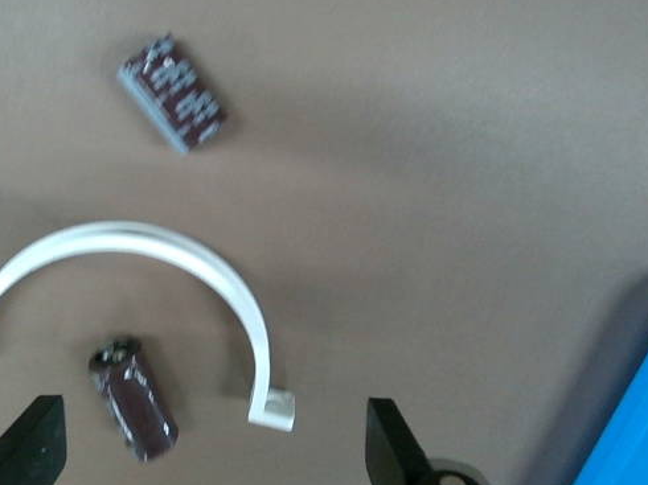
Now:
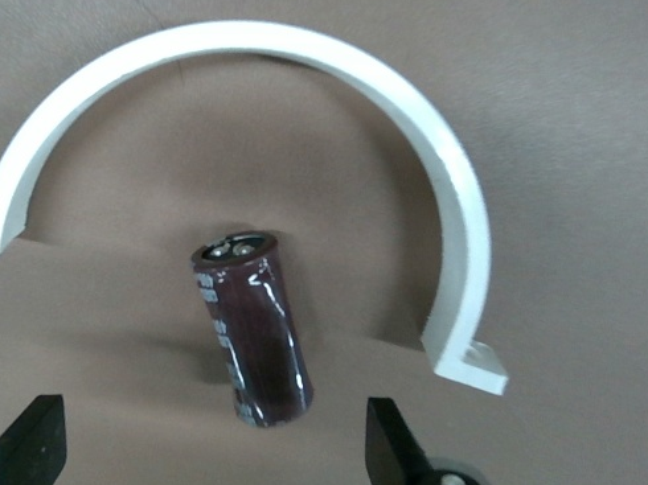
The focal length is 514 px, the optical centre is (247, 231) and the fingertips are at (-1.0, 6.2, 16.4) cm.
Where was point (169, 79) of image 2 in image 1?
[69, 261]
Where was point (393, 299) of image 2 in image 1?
[227, 370]
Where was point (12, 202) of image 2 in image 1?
out of view
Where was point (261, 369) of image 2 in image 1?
[140, 426]
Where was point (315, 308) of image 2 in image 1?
[178, 378]
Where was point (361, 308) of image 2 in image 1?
[208, 376]
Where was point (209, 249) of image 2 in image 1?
[101, 352]
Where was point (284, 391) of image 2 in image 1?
[156, 438]
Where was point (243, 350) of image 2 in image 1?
[128, 415]
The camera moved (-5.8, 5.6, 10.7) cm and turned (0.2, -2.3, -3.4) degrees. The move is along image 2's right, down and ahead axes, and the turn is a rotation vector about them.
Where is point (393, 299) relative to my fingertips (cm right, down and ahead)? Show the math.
Match in image 1: (227, 370)
Lens distortion: small
Corrected for the turn = (227, 370) rotated by (-0.2, 2.3, 3.4) degrees = (239, 371)
Shift in x = 239 − 393 = -154 px
Pixels from centre = 239 − 247 = -8 px
Depth = (focal length × move right − pixels from centre × move ahead) / shift = (514 × (-5.8) − (-8) × 10.7) / (-154) = (-2981.2 − (-85.6)) / (-154) = -2895.6 / (-154) = 18.8 cm
Right of the camera = (x − centre x) × depth / focal length = (393 − 247) × 18.8 / 514 = 5.3 cm
Down from the camera = (y − centre y) × depth / focal length = (299 − 231) × 18.8 / 514 = 2.5 cm
Offset = (right, down, depth) − fingertips = (5.3, 2.5, 18.8) − (-1.0, 6.2, 16.4) = (6.3, -3.7, 2.4) cm
Is that point where the fingertips would close? no
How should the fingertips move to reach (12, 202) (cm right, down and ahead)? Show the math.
Match in image 1: out of view, so can't triangulate
Estimated depth ≈ 15.4 cm
Right of the camera = (x − centre x) × depth / focal length = (12 − 247) × 15.4 / 514 = -7.0 cm
Down from the camera = (y − centre y) × depth / focal length = (202 − 231) × 15.4 / 514 = -0.9 cm
Offset = (right, down, depth) − fingertips = (-7.0, -0.9, 15.4) − (-1.0, 6.2, 16.4) = (-6.0, -7.1, -1.0) cm
Is that point where the fingertips would close? no
